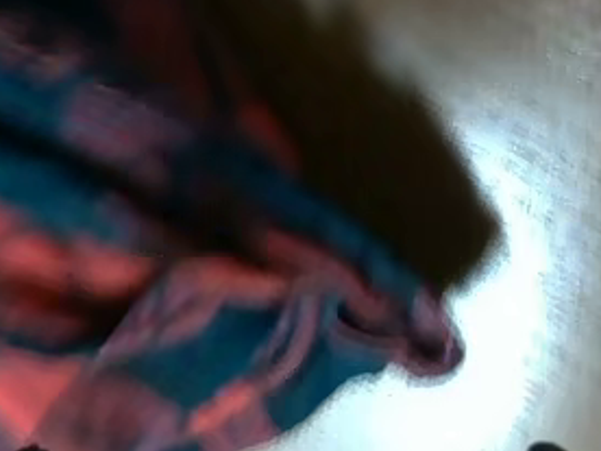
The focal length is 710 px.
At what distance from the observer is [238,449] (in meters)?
0.162

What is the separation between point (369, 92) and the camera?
0.120 m

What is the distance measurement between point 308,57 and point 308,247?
0.113 feet

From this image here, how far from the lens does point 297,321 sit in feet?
0.391

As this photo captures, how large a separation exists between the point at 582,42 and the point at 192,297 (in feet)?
0.228

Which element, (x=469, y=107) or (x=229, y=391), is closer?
(x=469, y=107)

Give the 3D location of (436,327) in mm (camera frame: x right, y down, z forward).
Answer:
(22, 17, 118)

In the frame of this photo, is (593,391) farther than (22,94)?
Yes

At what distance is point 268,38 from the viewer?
0.402ft

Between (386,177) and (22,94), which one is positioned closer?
(22,94)

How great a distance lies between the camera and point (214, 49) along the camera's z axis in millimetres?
121

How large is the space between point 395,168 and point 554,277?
3.3cm

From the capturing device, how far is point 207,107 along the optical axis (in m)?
0.114

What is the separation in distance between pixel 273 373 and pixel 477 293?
42mm

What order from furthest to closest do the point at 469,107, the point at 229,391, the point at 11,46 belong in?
the point at 229,391 → the point at 469,107 → the point at 11,46

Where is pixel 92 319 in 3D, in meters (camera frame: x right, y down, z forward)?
(-0.034, 0.015, 0.114)

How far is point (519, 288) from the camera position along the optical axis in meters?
0.127

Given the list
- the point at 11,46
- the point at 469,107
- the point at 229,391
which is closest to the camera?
the point at 11,46

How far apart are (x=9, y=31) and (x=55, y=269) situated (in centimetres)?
3.8

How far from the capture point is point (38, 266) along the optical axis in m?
0.112

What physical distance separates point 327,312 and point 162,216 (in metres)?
0.031

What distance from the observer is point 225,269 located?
0.352 feet

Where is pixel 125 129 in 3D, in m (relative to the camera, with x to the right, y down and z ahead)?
(-0.025, -0.014, 0.100)
